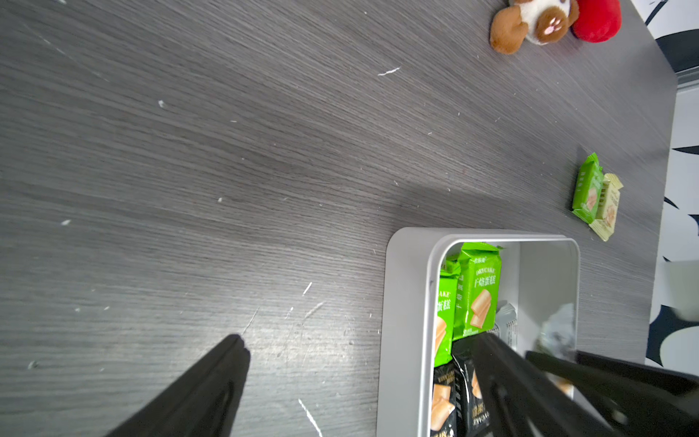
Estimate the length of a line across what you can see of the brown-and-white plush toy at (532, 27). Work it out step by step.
Physical size: about 7.4 cm
Opposite edges: (491, 27), (569, 27)
Apparent size = 569 - 491 = 78 px
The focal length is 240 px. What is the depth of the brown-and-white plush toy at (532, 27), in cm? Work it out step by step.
Depth = focal length * physical size / apparent size = 240 * 7.4 / 78 = 22.8 cm
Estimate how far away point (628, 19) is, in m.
0.410
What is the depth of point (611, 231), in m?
0.364
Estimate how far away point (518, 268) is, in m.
0.285
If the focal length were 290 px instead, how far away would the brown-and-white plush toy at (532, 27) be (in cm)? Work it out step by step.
Depth = focal length * physical size / apparent size = 290 * 7.4 / 78 = 27.5 cm
